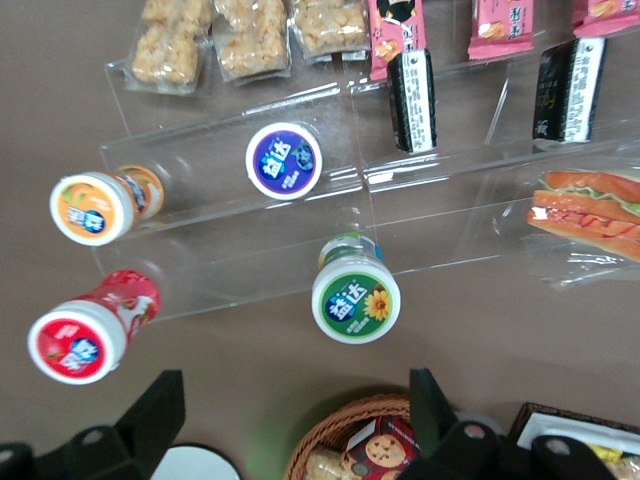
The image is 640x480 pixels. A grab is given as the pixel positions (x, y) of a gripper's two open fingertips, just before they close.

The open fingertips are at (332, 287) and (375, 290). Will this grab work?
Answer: No

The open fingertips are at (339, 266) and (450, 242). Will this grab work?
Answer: No

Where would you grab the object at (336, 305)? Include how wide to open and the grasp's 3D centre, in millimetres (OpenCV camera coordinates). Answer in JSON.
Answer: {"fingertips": [[299, 293], [409, 278]], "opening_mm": 76, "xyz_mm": [20, 31, 267]}

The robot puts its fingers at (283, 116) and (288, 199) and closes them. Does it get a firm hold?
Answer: Yes

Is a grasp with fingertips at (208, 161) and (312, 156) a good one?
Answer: No

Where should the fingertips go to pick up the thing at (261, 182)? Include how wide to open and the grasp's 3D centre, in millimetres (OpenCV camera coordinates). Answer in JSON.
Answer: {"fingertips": [[260, 116], [314, 199]], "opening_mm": 77, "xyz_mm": [-28, -65, 305]}

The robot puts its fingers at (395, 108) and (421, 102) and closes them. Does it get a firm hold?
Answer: No

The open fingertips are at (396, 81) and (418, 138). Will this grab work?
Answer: No

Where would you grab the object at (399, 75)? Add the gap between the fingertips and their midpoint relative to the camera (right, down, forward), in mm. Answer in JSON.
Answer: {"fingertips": [[377, 111], [440, 99]], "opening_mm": 52, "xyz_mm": [69, -112, 317]}

